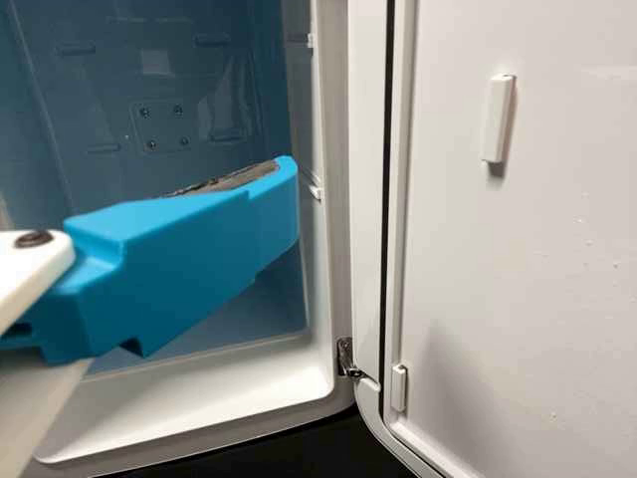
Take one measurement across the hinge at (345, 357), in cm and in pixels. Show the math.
Real size ≈ 2.9 cm
Edges: (338, 339), (353, 377)
Apparent size = √((353 − 338)² + (377 − 339)²) = 41 px
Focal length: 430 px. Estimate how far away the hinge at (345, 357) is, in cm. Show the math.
Depth = focal length × real size ÷ apparent size = 430 × 2.9 ÷ 41 = 30.4 cm
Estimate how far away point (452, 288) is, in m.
0.23
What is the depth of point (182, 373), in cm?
36.4
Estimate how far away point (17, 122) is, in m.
0.35
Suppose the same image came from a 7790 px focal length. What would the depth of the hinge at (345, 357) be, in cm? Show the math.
Depth = focal length × real size ÷ apparent size = 7790 × 2.9 ÷ 41 = 551.0 cm
